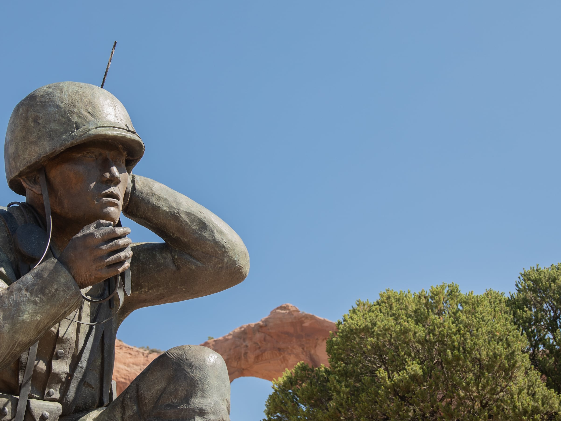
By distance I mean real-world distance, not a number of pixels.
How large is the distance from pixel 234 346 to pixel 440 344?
2250 cm

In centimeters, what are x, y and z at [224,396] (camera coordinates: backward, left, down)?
(-264, 17, 58)

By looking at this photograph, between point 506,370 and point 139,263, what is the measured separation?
1128cm

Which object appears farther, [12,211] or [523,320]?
[523,320]

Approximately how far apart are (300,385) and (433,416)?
2.52 metres

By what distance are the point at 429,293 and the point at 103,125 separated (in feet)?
43.5

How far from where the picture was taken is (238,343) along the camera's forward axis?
117 ft

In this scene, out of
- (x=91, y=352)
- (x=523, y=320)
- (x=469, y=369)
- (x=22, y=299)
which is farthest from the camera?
(x=523, y=320)

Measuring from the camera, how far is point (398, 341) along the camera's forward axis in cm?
1403

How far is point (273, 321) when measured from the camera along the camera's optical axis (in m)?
35.5

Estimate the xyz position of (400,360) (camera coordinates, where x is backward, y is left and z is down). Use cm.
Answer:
(-1376, -195, 243)

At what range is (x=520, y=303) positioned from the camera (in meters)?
16.2

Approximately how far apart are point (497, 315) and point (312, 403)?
3.52 metres

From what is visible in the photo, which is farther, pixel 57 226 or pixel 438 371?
pixel 438 371

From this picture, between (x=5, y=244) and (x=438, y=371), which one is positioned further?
(x=438, y=371)

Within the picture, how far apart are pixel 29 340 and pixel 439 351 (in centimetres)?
1183

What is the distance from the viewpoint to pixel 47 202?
2770mm

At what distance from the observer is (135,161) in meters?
2.97

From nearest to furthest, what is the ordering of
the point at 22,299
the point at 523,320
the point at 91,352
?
the point at 22,299 < the point at 91,352 < the point at 523,320

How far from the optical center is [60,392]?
2.75 m

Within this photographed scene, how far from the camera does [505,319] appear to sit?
1450cm

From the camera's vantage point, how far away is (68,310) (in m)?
2.47

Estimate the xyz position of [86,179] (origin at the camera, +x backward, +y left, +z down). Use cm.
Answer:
(-279, 64, -10)
